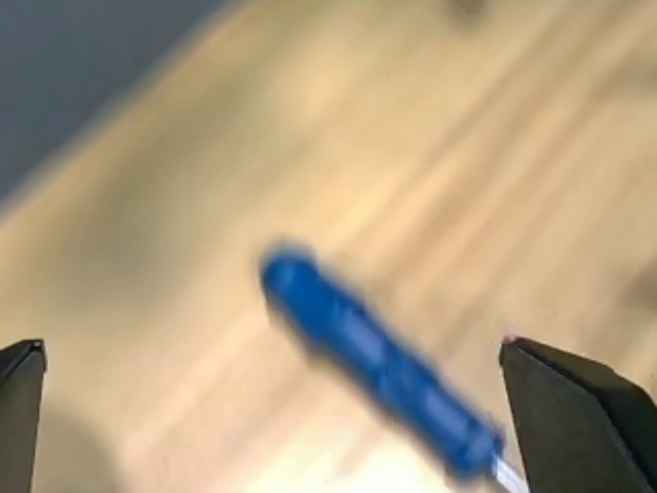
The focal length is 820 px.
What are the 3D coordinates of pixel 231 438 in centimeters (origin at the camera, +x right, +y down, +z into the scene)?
(-2.8, 5.5, 22.9)

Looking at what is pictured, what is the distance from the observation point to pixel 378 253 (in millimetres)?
260

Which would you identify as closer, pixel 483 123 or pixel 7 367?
pixel 7 367

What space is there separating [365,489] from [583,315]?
7.9cm

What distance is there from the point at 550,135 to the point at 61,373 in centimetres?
17.4

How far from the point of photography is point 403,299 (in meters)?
0.25

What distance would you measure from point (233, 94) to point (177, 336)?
100mm

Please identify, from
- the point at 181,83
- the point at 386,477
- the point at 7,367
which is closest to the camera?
the point at 7,367

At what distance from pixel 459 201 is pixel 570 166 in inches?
1.42

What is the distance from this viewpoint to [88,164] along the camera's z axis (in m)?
0.29

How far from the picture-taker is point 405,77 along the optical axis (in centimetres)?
30.1

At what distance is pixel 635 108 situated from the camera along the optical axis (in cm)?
27.7

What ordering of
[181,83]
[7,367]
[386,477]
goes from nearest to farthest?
[7,367] < [386,477] < [181,83]

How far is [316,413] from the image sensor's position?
232 mm

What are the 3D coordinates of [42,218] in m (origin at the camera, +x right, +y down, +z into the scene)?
(-0.100, -0.010, 0.279)

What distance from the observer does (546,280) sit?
0.806 ft

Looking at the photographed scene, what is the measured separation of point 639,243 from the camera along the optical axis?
24.8 centimetres

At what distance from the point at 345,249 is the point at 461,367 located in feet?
0.18

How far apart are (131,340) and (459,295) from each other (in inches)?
4.02

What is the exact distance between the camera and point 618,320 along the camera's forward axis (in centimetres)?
23.5

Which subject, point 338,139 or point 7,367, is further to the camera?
point 338,139

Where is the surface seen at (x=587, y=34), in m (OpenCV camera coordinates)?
(0.088, -0.072, 0.299)

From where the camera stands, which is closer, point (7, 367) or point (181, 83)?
point (7, 367)
